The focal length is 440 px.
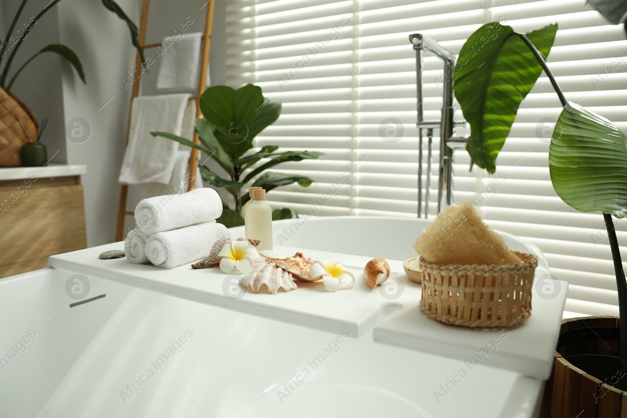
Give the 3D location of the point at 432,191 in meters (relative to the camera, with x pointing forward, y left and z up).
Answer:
(1.79, -0.48, 0.07)

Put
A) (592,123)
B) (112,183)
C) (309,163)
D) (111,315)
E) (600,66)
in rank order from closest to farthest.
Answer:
(592,123)
(111,315)
(600,66)
(309,163)
(112,183)

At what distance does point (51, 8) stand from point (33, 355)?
1.81 metres

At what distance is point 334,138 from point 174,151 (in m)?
0.78

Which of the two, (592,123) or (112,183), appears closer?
(592,123)

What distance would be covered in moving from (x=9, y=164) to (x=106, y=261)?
1.24 meters

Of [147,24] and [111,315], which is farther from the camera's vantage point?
[147,24]

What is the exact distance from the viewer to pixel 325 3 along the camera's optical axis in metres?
1.94

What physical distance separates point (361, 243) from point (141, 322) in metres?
0.79

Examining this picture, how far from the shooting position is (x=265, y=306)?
700mm

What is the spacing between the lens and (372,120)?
188cm

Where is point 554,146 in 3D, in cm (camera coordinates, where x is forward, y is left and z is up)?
(69, -38, 10)

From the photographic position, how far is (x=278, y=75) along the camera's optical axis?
6.92ft

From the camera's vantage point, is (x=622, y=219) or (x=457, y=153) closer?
(x=622, y=219)

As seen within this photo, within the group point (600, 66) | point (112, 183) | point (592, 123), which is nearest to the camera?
point (592, 123)

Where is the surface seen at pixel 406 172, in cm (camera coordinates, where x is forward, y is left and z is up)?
(182, -39, 15)

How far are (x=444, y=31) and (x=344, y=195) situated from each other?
30.6 inches

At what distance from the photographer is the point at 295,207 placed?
6.90 ft

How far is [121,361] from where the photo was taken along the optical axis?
105 centimetres

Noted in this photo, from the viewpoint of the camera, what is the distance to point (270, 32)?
2094 millimetres

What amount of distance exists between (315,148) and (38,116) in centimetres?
142

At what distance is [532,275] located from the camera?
60 cm

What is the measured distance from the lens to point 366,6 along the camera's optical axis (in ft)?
6.05
